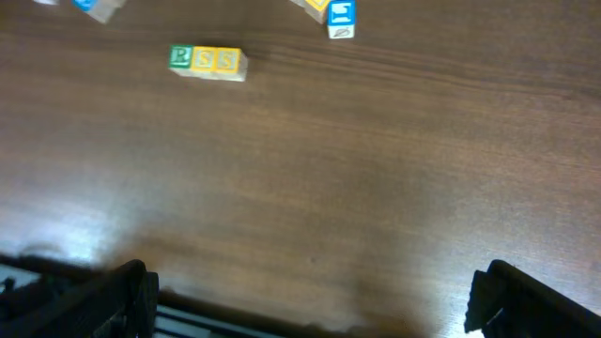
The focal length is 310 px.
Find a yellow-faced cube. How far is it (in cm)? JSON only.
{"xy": [232, 61], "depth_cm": 37.0}
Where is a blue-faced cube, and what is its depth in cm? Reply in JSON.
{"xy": [339, 29], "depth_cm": 36.1}
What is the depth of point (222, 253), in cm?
39.1
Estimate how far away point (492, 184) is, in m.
0.345
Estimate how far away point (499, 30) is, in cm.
35.3
